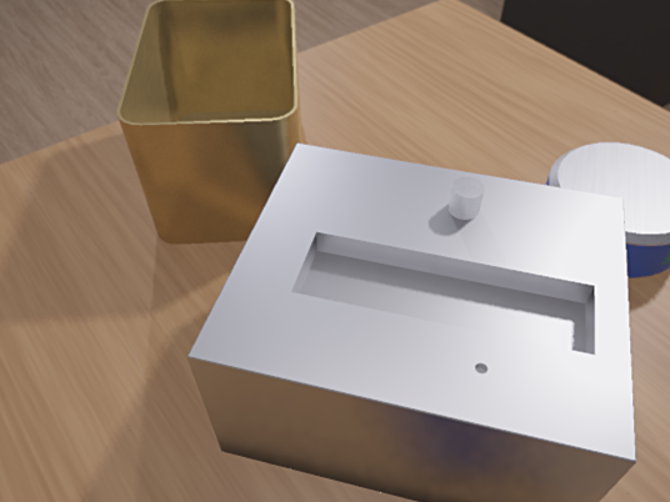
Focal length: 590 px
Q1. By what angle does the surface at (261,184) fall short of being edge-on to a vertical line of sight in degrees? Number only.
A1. 0

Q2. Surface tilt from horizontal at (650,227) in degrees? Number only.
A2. 2

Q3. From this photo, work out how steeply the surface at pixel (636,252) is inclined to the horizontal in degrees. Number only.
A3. 90

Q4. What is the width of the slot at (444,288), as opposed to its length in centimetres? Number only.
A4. 3.4

